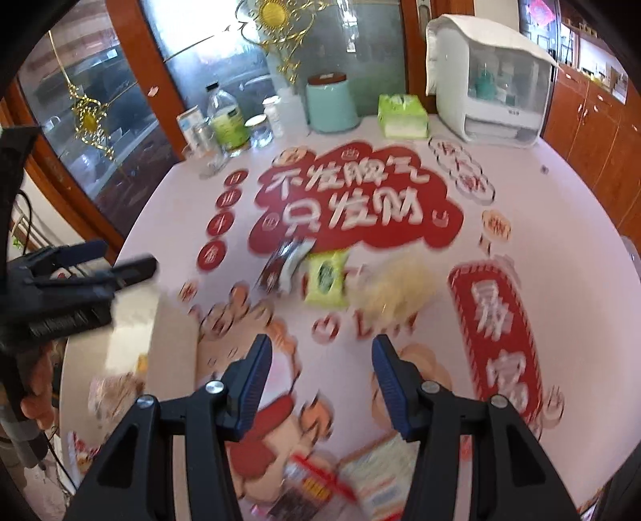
point [502, 429] distance from lens (cm) = 5.0
further back: point [324, 382] or point [396, 383] = point [324, 382]
point [482, 325] z-depth (cm) = 22.6
which nearer point [377, 384] or point [475, 134] = point [377, 384]
